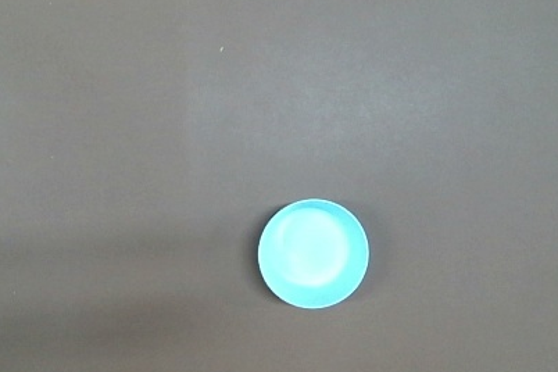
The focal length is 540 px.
> How wide must the gripper open to fit around the light blue bowl, in meters? Reply in plain English.
Close to 0.121m.
> Compute the depth of the light blue bowl in camera coordinates. I need it in meters. Reply in plain English.
0.608m from the camera.
